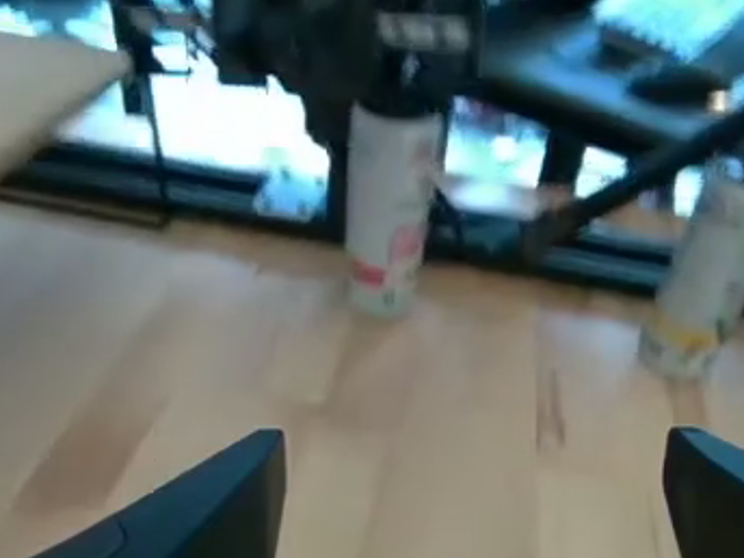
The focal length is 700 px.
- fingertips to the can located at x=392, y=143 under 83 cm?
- yes
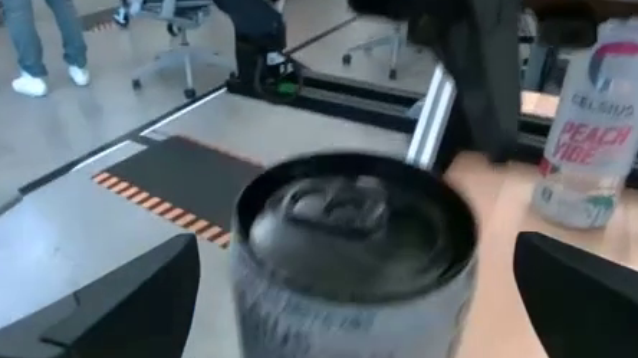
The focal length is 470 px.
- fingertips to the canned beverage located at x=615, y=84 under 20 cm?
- no
